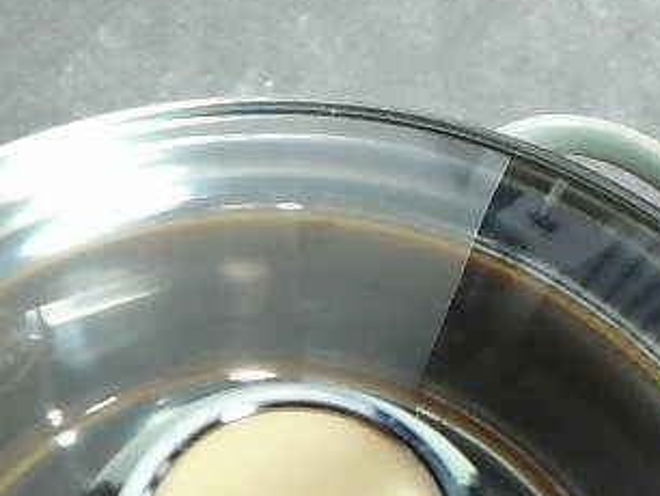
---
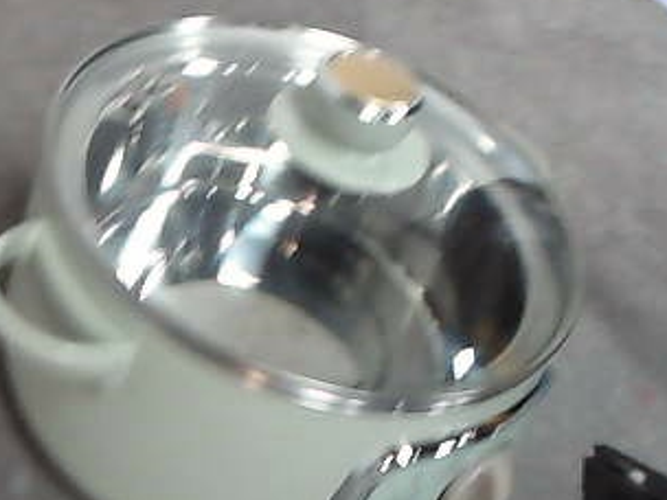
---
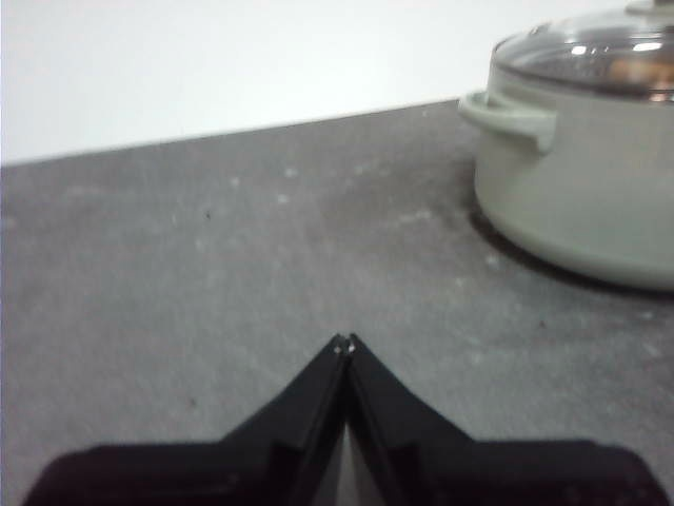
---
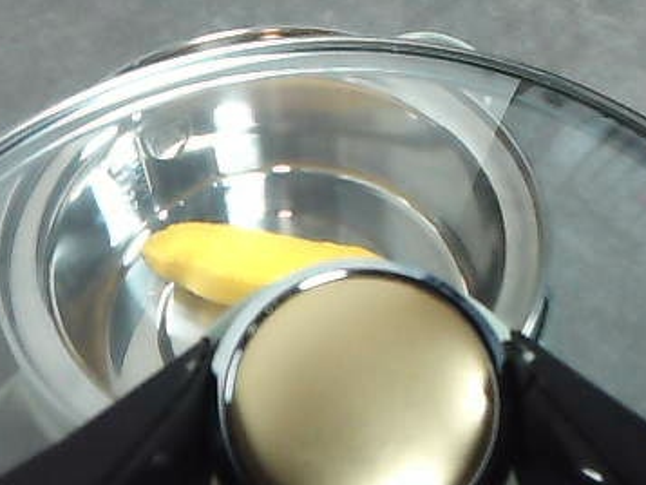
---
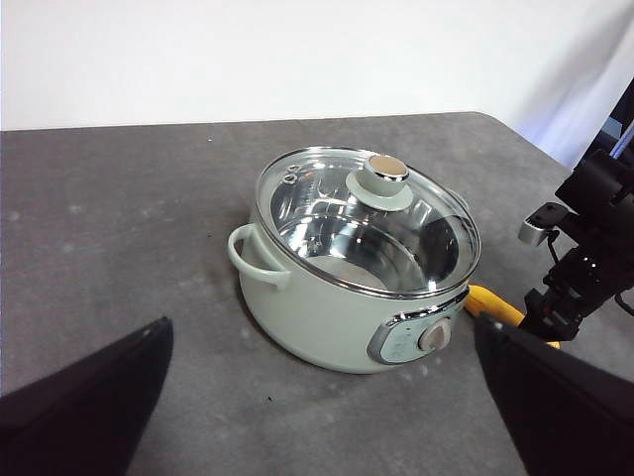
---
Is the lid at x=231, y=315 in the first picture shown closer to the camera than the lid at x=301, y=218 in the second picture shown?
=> Yes.
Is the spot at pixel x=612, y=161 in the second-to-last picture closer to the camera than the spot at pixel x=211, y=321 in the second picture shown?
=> Yes.
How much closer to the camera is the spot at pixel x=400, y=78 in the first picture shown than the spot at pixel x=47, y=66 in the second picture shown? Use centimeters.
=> 24.9 cm.
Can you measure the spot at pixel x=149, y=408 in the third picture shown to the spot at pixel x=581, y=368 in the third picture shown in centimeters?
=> 24.8 cm.
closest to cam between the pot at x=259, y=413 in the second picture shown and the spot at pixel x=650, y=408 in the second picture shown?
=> The pot at x=259, y=413 in the second picture shown.
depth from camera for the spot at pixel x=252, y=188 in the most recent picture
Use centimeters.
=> 68.2 cm.
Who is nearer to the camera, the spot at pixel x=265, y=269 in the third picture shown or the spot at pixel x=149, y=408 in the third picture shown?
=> The spot at pixel x=149, y=408 in the third picture shown.
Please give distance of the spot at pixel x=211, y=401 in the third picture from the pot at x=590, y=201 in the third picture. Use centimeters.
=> 25.4 cm.
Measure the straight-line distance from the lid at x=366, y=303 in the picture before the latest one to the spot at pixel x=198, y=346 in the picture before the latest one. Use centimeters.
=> 2.7 cm.
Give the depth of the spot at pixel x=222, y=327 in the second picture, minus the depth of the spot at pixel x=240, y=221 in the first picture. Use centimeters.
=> 30.7 cm.
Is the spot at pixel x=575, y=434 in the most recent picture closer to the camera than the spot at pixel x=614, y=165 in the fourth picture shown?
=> Yes.
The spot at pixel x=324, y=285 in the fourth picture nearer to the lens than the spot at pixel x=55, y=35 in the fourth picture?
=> Yes.
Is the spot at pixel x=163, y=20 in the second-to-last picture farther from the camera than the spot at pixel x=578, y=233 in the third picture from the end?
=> Yes.
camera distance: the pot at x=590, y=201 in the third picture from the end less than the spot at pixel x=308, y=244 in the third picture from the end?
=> Yes.
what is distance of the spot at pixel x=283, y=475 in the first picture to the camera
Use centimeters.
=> 11.2 cm.
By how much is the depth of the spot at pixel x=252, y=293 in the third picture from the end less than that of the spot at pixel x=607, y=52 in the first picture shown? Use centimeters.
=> 7.2 cm.
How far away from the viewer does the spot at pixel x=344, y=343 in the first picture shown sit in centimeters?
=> 23.4 cm.
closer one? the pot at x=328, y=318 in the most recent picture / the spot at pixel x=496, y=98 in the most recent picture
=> The pot at x=328, y=318 in the most recent picture.
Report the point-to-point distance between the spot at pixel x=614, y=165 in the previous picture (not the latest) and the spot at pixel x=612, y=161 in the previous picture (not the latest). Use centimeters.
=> 0.1 cm.
